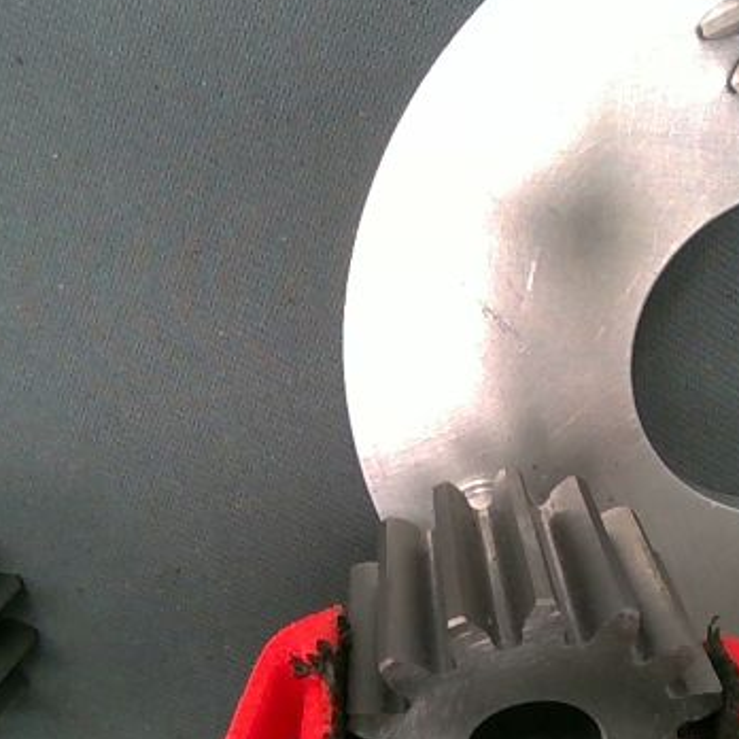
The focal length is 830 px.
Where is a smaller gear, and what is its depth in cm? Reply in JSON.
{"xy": [527, 710], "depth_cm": 9.4}
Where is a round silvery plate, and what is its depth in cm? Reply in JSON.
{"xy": [514, 315], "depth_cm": 12.6}
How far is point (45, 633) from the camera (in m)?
0.15
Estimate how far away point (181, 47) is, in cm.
11.8
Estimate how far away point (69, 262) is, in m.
0.13
